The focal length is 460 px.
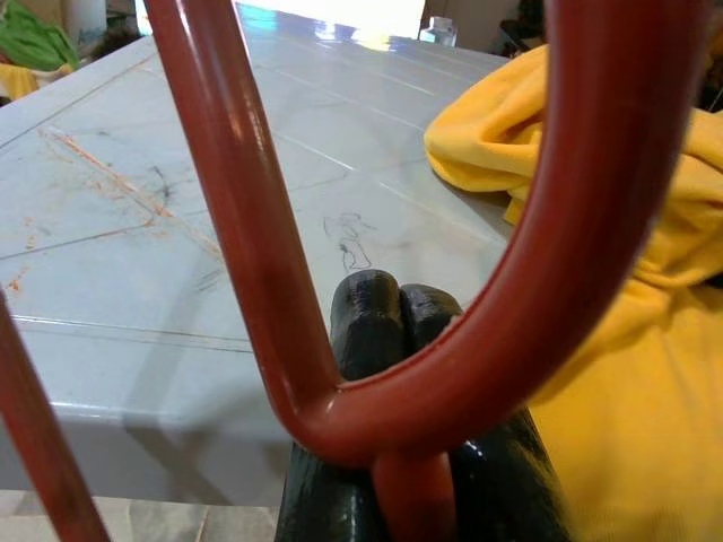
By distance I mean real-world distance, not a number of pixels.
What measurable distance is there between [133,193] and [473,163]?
0.171 metres

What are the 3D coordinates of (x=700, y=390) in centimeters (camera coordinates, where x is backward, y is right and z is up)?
(-16.3, 11.9, -4.2)

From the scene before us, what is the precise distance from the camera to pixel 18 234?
0.182 meters

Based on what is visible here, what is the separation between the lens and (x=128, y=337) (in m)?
0.147

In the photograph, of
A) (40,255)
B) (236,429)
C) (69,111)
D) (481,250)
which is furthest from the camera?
(69,111)

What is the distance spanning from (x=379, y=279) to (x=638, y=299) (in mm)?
142

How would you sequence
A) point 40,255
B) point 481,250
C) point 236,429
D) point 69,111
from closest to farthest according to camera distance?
point 236,429, point 40,255, point 481,250, point 69,111

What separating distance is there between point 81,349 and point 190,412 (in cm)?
4.3

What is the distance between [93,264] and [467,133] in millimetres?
183

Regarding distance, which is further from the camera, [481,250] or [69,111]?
[69,111]

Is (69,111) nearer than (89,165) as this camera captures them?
No

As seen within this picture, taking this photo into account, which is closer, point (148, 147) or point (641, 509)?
point (641, 509)

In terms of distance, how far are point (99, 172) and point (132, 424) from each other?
15.6 cm

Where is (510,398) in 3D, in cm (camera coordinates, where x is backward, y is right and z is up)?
(-5.5, 1.7, -1.5)

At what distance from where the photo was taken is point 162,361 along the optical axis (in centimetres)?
14.0

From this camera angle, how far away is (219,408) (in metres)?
0.127

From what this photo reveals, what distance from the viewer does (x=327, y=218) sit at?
0.227 meters

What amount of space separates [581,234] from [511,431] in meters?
0.034

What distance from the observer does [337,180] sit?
0.265 meters

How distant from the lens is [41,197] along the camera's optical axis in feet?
0.668

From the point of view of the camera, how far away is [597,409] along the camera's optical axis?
0.488 feet

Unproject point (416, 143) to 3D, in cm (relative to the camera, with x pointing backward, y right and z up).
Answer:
(-33.8, 3.7, 9.4)

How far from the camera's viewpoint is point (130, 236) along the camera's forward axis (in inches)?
7.46
